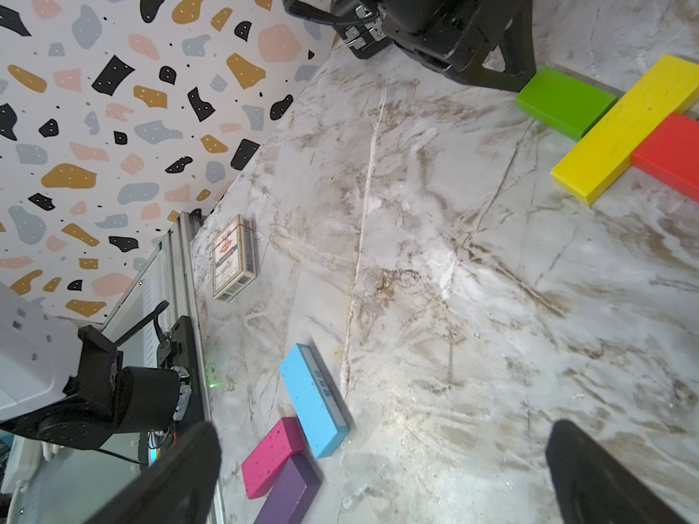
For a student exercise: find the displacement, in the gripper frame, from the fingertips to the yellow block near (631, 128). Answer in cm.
14.4 cm right, 5.6 cm up and 14.6 cm forward from the fingertips.
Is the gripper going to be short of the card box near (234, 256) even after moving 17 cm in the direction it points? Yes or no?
yes
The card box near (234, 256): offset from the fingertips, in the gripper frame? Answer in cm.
The fingertips will meet the card box near (234, 256) after a gripper-frame move of 18.6 cm left, 10.6 cm down and 29.7 cm forward.
